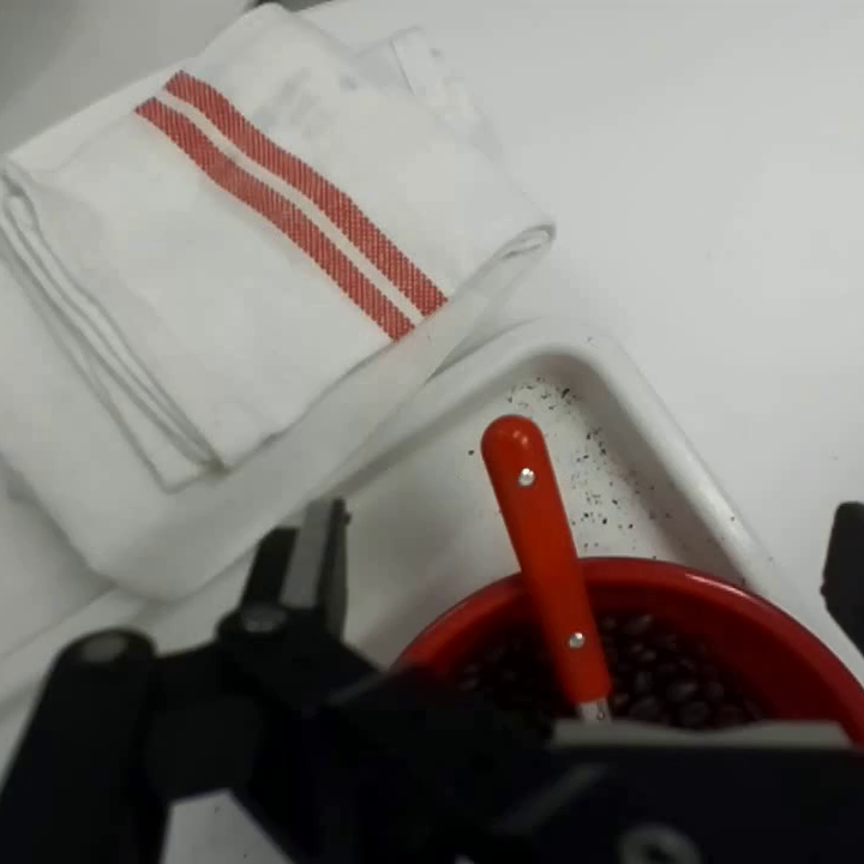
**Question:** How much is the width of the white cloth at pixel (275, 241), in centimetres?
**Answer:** 20.4 centimetres

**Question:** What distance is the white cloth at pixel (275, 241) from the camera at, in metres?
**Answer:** 0.294 metres

